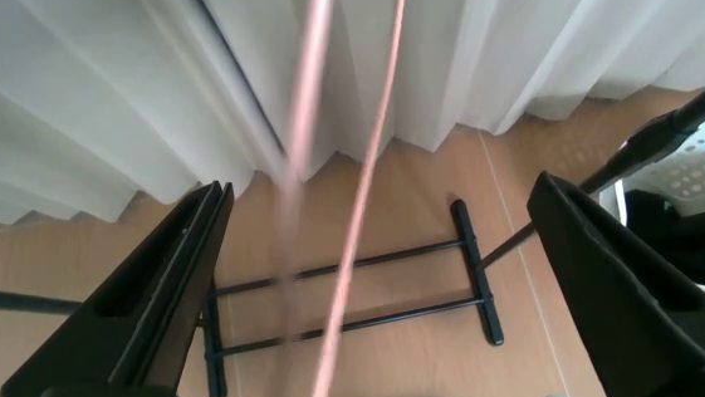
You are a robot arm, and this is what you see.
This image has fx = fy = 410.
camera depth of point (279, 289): 114.5 centimeters.
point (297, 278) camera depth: 114.4 centimeters.
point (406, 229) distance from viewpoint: 117.9 centimeters.
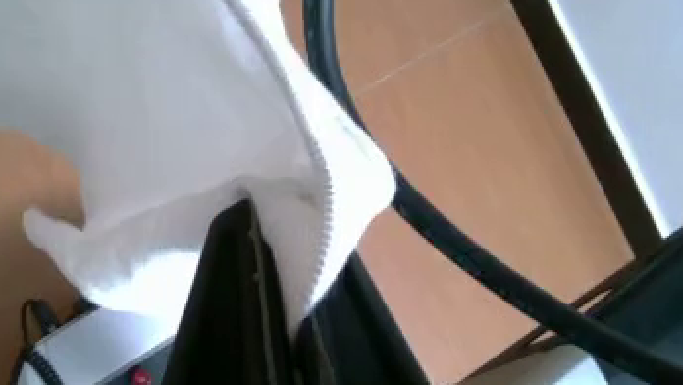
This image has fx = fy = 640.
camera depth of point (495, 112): 157.9 centimeters.
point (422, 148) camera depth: 147.2 centimeters.
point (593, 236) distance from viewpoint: 165.7 centimeters.
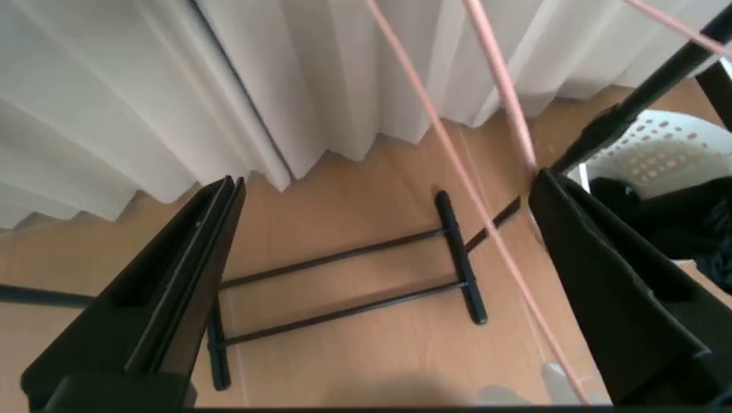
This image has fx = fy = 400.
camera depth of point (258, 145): 95.2 centimeters.
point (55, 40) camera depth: 60.7 centimeters.
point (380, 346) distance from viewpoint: 111.4 centimeters.
